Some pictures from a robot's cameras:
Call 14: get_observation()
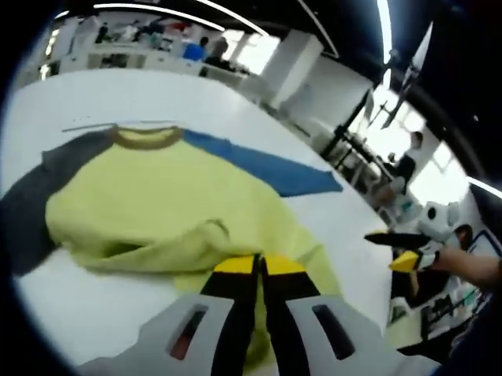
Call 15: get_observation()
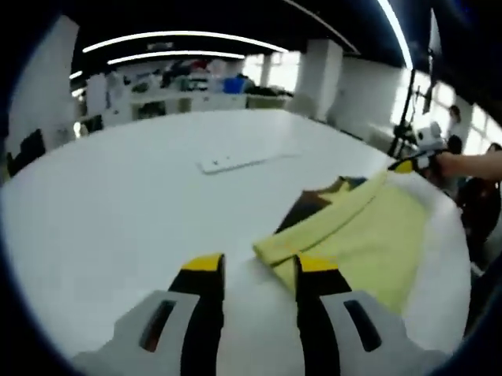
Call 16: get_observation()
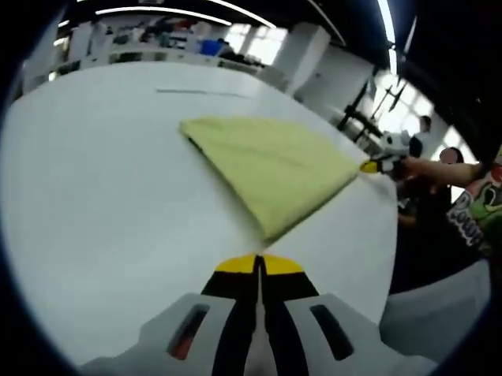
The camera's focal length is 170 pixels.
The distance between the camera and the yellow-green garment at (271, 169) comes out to 22.1cm.
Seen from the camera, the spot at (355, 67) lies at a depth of 297.5cm.
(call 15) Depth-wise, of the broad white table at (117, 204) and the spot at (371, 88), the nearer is the broad white table at (117, 204).
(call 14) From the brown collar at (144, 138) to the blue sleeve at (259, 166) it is 20.5cm.
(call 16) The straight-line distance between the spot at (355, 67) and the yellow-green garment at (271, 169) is 503.6cm.
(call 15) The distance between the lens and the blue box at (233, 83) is 210.6cm.
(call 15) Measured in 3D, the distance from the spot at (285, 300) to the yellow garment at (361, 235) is 14.1cm.
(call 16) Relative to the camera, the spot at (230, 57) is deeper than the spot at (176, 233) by 195.3cm.
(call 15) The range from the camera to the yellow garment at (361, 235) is 18.7cm.
